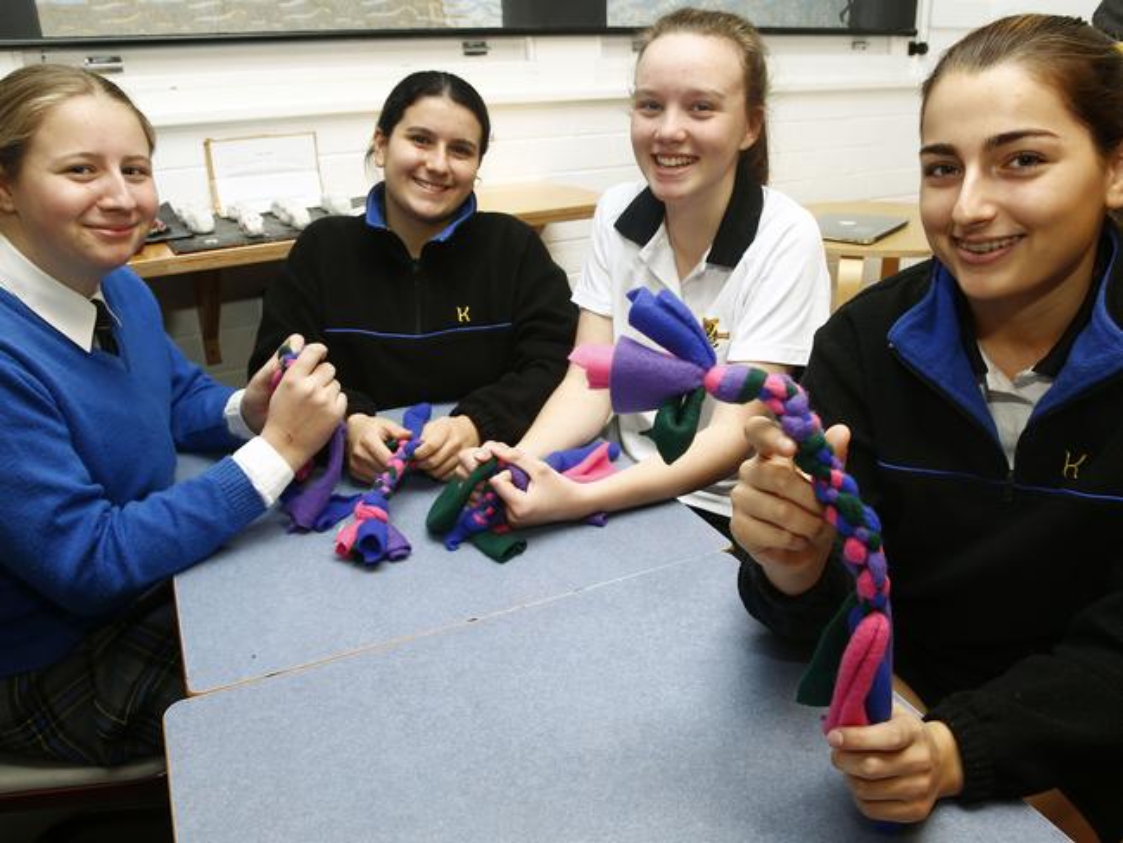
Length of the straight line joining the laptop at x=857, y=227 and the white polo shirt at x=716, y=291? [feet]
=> About 4.2 feet, straight-line.
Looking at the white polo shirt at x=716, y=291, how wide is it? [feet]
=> 1.4 feet or so.
